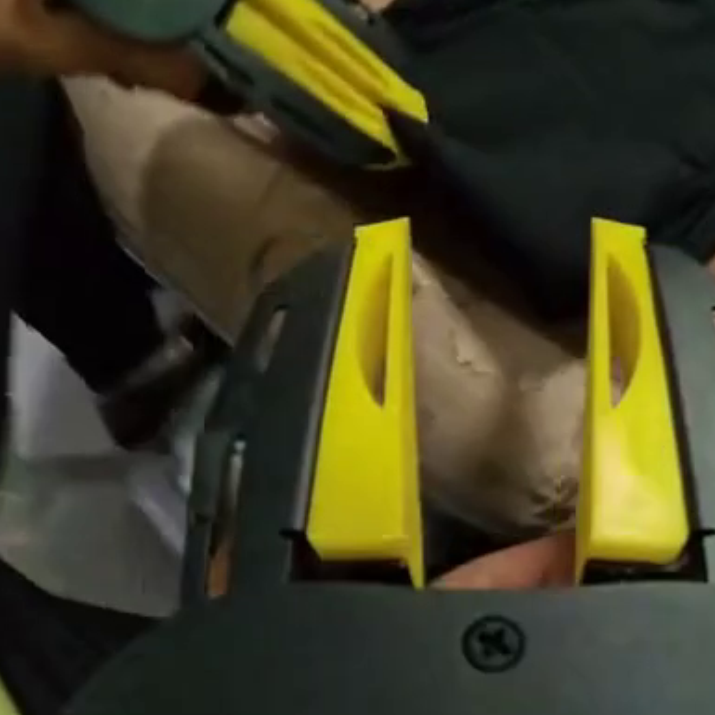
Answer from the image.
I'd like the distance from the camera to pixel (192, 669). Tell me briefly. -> Estimated at 2.2 inches.
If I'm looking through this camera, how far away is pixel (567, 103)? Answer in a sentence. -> It's 10.9 inches away.
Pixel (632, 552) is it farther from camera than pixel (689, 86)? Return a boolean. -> False
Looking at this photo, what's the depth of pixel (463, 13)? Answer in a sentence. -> That's 11.4 inches.
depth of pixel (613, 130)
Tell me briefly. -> Roughly 10.6 inches from the viewpoint.
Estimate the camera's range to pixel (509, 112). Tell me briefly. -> Maybe 10.8 inches.
